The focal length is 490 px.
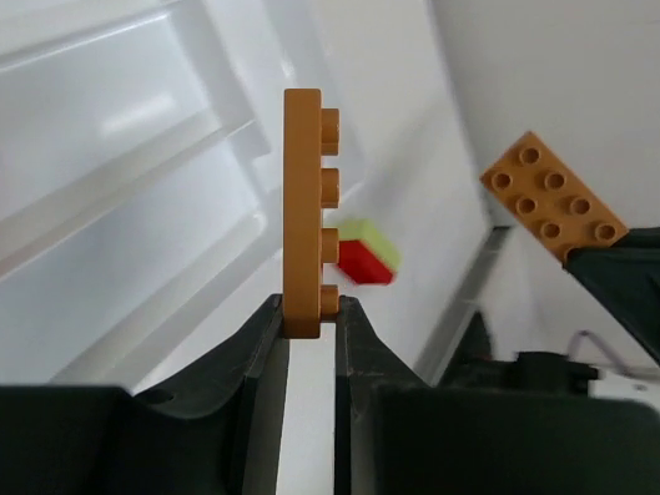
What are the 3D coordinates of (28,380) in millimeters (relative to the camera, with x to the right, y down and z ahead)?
(-148, 65, 235)

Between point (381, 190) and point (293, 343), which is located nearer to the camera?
point (293, 343)

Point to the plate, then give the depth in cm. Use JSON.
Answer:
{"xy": [305, 217], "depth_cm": 12.9}

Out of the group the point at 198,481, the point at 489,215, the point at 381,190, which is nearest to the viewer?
the point at 198,481

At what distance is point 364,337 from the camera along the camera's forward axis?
107mm

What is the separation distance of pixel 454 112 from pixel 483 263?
218 millimetres

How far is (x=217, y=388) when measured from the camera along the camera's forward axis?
0.258 ft

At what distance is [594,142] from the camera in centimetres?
64.7

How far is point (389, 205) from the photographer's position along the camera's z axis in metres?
0.511

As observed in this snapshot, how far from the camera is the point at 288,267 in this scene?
0.423 ft

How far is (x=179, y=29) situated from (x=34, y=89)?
102mm

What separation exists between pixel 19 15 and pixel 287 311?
223 millimetres

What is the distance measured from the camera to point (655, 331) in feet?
0.763

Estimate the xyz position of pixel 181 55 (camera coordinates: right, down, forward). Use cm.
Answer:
(-9.5, -12.3, 31.2)

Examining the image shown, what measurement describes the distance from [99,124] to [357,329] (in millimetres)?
223

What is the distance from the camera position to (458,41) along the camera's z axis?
0.659 metres

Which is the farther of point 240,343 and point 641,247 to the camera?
point 641,247

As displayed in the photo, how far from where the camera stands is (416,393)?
0.034 meters
